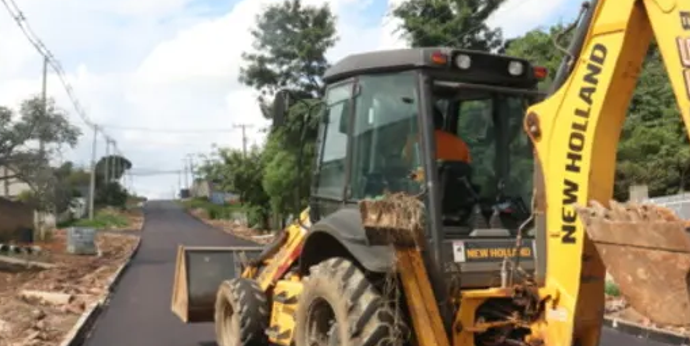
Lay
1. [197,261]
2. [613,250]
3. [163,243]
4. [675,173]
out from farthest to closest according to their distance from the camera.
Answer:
[163,243]
[675,173]
[197,261]
[613,250]

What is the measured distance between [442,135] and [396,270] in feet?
4.10

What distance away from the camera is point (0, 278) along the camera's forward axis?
830 inches

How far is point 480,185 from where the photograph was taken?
656cm

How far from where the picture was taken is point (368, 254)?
6.13m

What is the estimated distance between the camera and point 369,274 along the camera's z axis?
20.5 feet

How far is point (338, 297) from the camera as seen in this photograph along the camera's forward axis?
610 centimetres

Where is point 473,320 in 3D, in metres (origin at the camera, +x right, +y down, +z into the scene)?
(0.91, 1.04, 5.72)

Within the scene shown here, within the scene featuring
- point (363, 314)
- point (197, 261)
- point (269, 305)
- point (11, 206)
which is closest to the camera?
point (363, 314)

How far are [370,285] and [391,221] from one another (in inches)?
26.2

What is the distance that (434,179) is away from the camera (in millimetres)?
5973

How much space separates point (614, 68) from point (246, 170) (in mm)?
38311

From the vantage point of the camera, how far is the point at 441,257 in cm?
579

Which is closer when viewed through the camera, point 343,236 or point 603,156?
point 603,156

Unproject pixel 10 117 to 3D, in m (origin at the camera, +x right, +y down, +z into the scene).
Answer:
(-8.47, -1.39, 22.46)

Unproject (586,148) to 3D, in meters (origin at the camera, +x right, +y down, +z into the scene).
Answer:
(1.51, -0.15, 5.04)

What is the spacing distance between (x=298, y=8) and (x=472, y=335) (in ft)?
110

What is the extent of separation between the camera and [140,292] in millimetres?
17496

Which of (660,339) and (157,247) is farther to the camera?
(157,247)

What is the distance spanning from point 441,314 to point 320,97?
2.77m

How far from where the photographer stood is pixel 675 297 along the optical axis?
4120mm

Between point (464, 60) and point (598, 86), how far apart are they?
1514 millimetres

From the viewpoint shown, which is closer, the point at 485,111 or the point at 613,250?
the point at 613,250
